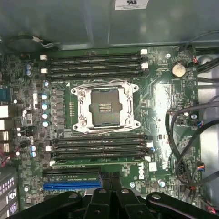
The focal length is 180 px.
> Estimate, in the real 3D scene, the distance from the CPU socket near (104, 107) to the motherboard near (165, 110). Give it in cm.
about 9.4 centimetres
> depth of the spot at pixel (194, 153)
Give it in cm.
about 28.0 centimetres
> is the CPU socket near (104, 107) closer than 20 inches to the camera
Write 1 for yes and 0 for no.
1
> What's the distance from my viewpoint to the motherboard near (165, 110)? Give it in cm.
about 27.9 centimetres
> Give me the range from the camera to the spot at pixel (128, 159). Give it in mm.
about 273 millimetres
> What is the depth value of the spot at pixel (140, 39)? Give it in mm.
about 259 millimetres
